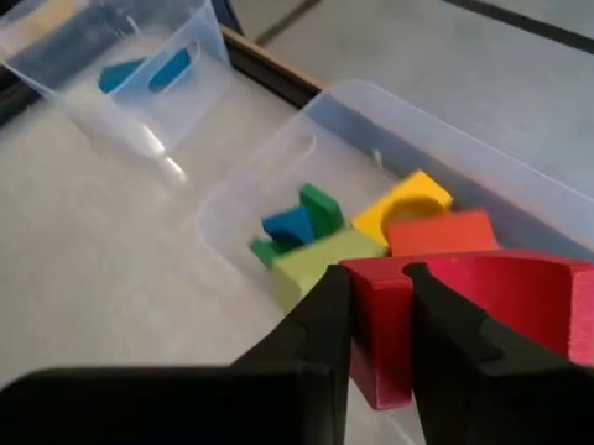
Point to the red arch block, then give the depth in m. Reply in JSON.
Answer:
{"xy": [379, 333], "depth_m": 0.086}

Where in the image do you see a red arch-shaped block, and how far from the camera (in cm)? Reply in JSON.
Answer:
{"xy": [495, 303], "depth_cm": 10.4}

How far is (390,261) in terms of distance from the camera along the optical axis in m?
0.111

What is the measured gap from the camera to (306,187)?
27.6 cm

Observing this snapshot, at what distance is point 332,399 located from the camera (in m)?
0.060

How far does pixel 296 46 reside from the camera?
1694mm

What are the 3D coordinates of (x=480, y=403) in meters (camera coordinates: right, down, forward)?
(0.027, 0.027, 0.057)

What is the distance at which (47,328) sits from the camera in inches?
12.63

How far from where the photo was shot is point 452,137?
0.270m

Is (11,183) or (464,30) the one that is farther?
(464,30)

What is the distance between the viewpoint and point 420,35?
61.17 inches

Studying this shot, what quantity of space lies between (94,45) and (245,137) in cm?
24.1

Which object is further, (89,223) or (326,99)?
(89,223)

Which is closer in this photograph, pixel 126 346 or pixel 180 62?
pixel 126 346

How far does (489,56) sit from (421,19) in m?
0.345

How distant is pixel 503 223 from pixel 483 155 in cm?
4.7

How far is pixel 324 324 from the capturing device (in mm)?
71

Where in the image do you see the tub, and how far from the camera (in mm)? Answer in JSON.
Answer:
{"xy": [556, 211], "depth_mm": 231}

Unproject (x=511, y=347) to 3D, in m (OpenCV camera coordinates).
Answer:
(0.034, 0.020, 0.061)

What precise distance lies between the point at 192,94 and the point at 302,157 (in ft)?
0.389
